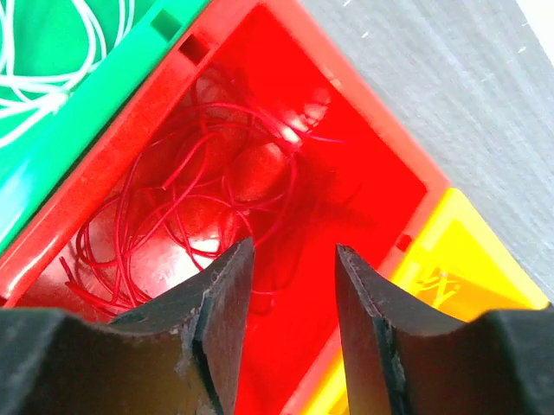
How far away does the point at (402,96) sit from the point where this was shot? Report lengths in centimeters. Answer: It's 24.0 centimeters away.
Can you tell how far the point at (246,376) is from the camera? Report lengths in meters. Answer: 0.178 meters.
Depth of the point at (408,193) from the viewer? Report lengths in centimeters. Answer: Depth: 16.5 centimeters.
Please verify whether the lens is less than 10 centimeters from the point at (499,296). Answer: no
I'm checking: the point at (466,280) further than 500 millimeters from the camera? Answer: no
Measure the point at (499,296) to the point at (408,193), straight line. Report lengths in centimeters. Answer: Roughly 11.9 centimeters in a straight line.
